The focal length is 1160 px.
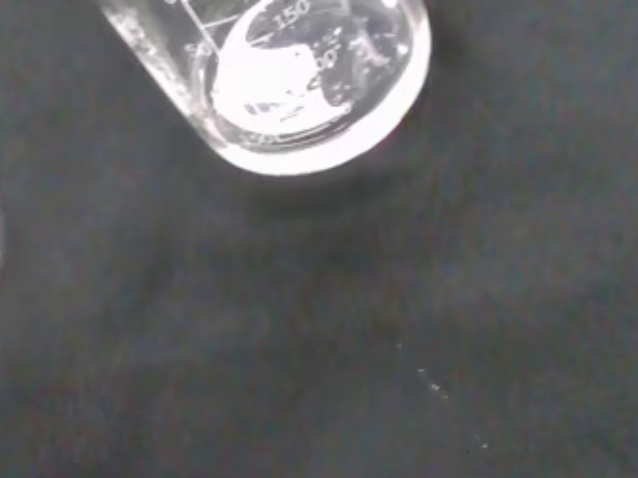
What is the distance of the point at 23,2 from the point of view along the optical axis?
340 millimetres

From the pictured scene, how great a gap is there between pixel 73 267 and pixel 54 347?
2.1 centimetres

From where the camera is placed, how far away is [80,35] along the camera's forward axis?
32.6 centimetres

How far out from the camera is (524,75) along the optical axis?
0.270 m

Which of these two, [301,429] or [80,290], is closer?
[301,429]

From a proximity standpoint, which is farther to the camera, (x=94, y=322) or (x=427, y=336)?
(x=94, y=322)

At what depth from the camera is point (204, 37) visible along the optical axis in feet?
0.753

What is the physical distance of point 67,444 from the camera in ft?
0.860

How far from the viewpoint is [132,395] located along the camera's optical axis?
26.3 cm

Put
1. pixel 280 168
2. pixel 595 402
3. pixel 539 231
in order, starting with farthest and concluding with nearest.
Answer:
pixel 280 168 > pixel 539 231 > pixel 595 402

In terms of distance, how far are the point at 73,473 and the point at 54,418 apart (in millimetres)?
15

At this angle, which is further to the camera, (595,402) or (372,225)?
(372,225)

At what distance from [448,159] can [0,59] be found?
0.142 m

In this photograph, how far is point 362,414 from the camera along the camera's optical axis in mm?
242

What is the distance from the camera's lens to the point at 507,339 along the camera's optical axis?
240 mm

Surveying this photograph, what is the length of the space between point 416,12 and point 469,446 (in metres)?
0.100

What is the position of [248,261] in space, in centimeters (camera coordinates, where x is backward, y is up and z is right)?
(-27.0, -0.5, -1.6)

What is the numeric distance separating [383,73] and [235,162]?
4.4 centimetres

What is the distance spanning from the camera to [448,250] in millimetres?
254

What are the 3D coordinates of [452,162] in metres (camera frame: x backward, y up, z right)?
(-0.265, 0.017, 0.030)

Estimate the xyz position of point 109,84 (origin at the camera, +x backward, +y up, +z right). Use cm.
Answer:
(-31.3, 4.2, -5.7)

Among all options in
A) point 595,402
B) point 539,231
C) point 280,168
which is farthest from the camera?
point 280,168

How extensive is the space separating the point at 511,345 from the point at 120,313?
0.093 metres
